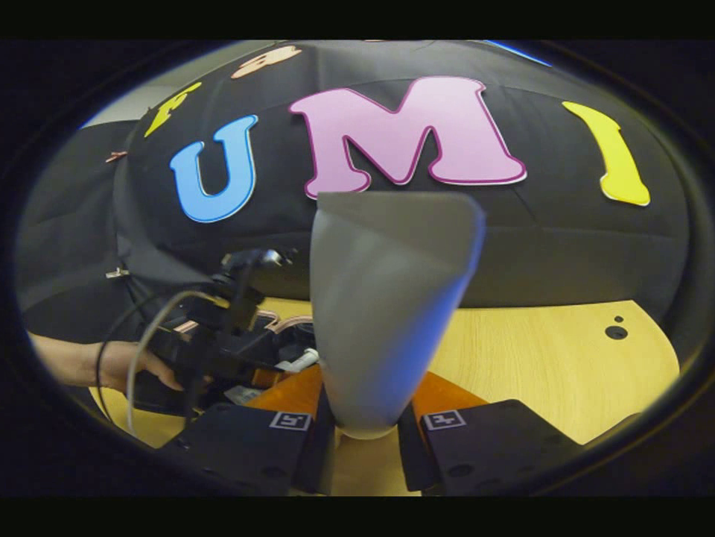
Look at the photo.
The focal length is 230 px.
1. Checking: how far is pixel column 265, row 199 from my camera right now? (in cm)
43.3
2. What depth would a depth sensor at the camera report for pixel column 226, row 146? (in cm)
36.8
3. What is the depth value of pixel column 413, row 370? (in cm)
6.3
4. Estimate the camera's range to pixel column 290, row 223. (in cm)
45.0
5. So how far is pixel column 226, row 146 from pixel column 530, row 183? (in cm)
62.4
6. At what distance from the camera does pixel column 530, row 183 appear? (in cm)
25.3
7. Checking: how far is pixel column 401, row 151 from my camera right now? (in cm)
30.9
